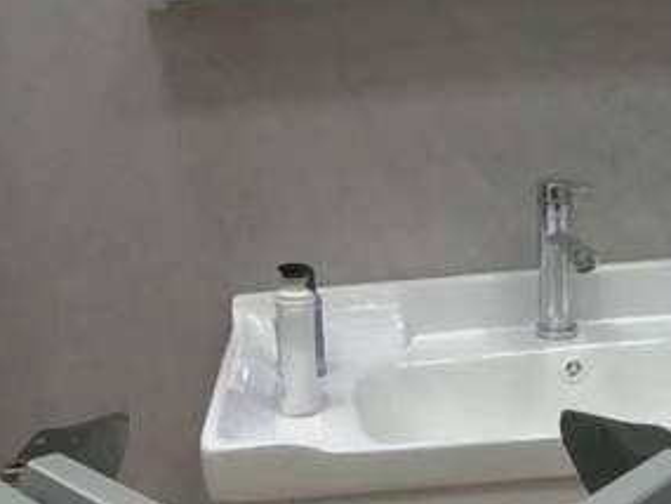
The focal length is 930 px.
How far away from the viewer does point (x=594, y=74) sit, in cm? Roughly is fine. It's roughly 116cm from the lens.
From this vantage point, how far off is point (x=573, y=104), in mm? Close to 1162mm.
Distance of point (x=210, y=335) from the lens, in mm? Estimated at 1187mm.
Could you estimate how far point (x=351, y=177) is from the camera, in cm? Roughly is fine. Depth: 116cm.
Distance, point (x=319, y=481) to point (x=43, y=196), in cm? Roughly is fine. Approximately 59cm.
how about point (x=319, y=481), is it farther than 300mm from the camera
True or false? true
